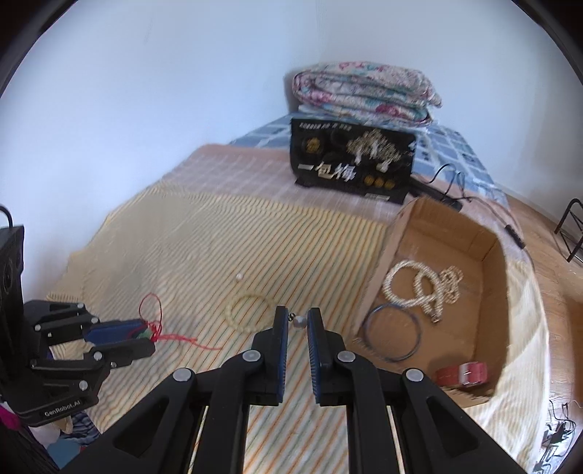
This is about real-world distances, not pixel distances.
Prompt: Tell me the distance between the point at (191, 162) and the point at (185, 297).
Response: 48.9 cm

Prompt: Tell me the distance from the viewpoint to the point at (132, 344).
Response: Close to 12.1 cm.

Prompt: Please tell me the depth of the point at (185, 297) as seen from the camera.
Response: Somewhere near 27.6 cm.

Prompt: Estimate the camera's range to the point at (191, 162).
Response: Somewhere near 58.8 cm.

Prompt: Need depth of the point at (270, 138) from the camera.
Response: About 74.7 cm.

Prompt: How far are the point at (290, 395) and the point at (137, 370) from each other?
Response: Estimated: 19.4 cm.

